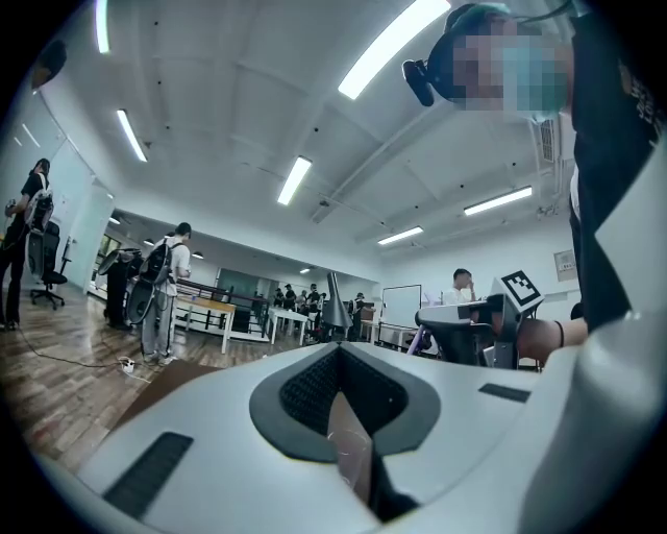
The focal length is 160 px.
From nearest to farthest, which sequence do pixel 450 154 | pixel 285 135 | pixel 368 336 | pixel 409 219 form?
pixel 450 154 < pixel 285 135 < pixel 409 219 < pixel 368 336

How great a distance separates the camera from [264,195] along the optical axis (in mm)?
3774

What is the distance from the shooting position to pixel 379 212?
376.8 cm

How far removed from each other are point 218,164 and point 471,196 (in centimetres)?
542.4

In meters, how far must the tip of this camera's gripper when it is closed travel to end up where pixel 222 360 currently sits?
2.693

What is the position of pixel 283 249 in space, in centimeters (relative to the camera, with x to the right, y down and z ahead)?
(-131.6, -41.8, 392.9)

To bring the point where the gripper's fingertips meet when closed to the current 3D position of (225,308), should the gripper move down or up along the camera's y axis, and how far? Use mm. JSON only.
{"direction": "down", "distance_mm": 720}

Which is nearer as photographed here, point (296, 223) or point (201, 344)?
point (201, 344)

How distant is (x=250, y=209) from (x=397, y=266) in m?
4.696

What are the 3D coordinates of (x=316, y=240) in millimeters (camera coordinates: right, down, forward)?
(-534, -728, 4405)

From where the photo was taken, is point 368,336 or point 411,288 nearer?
point 411,288

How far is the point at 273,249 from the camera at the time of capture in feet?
12.449

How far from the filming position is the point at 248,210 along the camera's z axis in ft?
11.620

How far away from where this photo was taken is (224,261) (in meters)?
5.411

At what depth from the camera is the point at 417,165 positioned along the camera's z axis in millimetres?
2281

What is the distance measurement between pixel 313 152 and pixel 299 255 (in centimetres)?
246.5

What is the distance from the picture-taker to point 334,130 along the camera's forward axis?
208.8cm

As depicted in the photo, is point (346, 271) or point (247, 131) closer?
point (247, 131)

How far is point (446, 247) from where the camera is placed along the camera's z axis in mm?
3842

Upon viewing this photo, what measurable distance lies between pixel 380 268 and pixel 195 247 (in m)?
7.359

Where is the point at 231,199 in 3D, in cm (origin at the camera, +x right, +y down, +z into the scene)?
(-256.5, -165.0, 333.8)

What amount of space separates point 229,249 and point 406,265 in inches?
255.78

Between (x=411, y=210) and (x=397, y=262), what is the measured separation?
204.5 cm

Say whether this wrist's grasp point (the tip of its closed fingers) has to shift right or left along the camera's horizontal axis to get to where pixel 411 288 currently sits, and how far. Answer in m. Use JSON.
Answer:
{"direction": "right", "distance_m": 1.643}

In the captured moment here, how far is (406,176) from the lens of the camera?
2610mm

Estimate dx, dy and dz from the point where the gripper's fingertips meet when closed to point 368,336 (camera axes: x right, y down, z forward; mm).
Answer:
(1200, 2505, 5258)

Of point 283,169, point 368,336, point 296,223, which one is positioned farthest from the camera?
point 368,336
